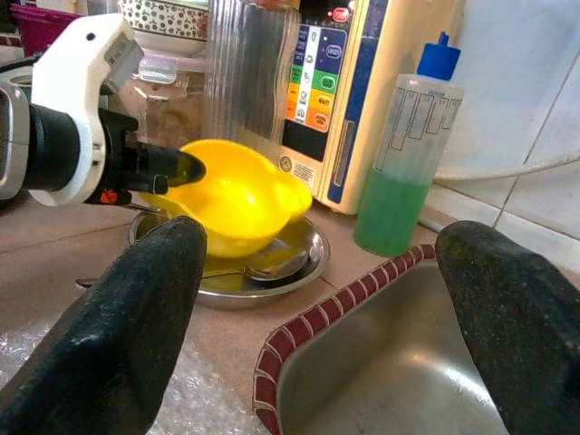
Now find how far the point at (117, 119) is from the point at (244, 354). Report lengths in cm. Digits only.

16.8

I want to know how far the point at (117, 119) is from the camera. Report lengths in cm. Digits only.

22.1

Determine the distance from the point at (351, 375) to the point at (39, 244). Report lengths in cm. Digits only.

31.7

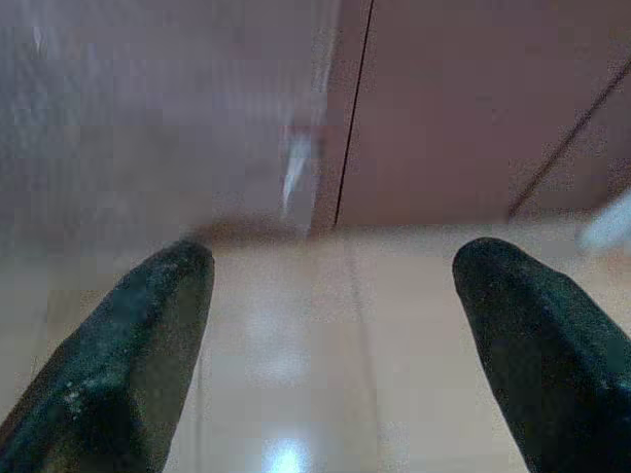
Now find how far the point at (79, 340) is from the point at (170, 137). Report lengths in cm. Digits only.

38.3

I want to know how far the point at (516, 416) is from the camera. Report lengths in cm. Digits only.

7.7

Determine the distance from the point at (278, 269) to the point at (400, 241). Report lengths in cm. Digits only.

26.1

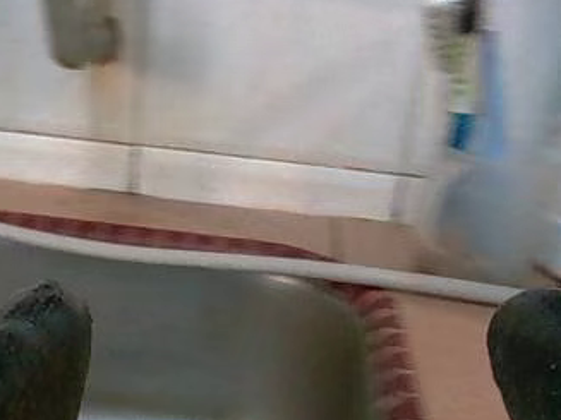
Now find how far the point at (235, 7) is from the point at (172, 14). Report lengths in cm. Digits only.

4.3

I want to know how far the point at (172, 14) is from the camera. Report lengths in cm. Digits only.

47.2

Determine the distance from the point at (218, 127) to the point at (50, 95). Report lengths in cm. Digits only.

12.4

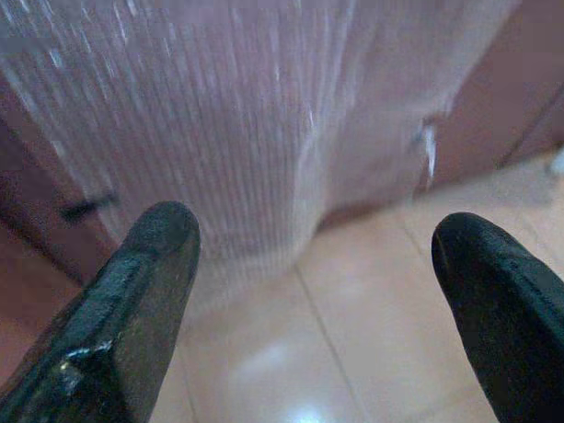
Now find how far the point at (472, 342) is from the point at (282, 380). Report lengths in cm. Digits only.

71.7

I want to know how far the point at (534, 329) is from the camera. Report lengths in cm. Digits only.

6.2

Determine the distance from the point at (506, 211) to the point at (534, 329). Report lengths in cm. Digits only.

102.3

